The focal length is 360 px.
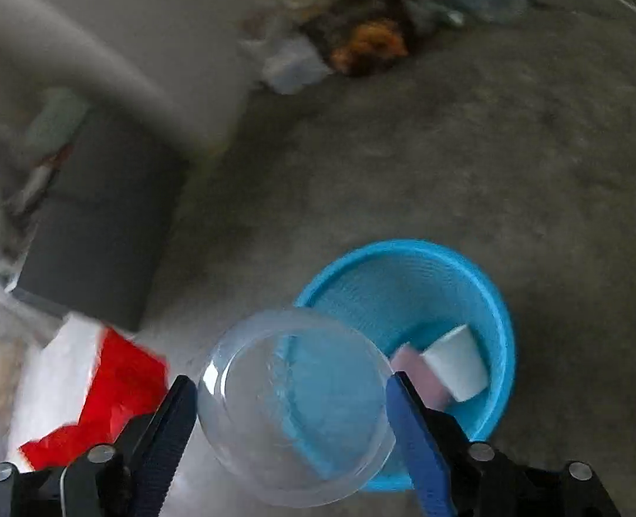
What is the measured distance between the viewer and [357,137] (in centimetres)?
84.0

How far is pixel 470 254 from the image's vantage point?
57.7 centimetres

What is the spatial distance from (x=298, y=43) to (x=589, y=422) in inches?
47.27

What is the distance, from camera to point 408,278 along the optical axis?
0.457 meters

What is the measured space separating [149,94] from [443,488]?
3.791 feet

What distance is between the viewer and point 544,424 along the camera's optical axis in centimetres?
40.4

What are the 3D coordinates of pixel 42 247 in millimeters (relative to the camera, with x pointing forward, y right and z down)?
(729, -697, -47)

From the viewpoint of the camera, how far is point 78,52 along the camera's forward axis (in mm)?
761

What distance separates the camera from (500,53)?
731 mm

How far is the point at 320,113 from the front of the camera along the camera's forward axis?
95.6 cm

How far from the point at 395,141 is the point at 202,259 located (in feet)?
1.875

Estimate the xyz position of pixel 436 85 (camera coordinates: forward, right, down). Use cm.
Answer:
(78.7, 29.3, -42.9)

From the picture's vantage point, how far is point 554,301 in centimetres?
47.2

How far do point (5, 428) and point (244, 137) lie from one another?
2.293m

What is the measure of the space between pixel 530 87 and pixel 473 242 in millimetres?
427

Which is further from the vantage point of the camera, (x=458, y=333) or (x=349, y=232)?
(x=349, y=232)

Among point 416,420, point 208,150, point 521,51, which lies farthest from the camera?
point 208,150

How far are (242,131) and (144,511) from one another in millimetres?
1183

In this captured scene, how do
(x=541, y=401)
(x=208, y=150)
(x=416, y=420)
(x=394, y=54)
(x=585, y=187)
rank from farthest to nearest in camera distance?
(x=208, y=150), (x=394, y=54), (x=585, y=187), (x=541, y=401), (x=416, y=420)

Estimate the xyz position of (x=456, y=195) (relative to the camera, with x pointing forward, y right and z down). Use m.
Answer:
(0.641, 0.259, -0.122)

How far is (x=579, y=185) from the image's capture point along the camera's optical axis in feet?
1.701

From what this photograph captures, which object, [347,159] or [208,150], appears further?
[208,150]

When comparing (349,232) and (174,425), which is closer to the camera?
(174,425)
